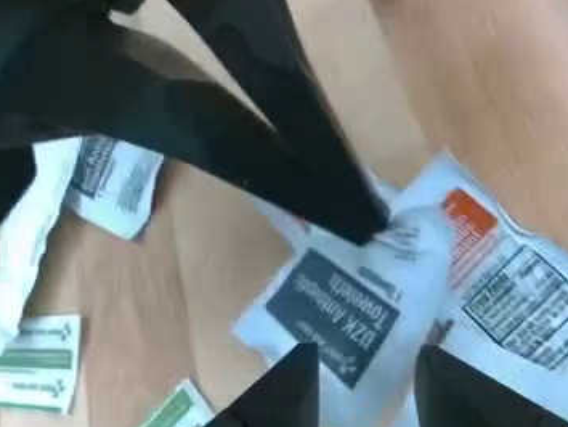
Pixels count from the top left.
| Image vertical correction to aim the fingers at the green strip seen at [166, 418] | down |
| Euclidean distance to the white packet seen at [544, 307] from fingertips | 43 mm |
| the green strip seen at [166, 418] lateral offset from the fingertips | 58 mm left |
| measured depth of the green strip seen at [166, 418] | 157 mm |
